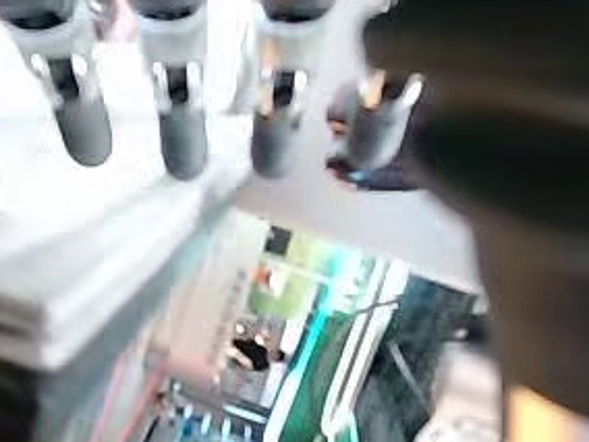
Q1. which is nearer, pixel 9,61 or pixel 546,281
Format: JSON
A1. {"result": "pixel 546,281"}

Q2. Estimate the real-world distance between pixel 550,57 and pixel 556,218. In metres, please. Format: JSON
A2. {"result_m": 0.015}

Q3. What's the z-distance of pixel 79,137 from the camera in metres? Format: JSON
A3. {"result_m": 0.157}

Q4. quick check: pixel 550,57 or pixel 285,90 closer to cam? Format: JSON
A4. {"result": "pixel 550,57"}

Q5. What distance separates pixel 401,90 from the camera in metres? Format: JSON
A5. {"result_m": 0.157}

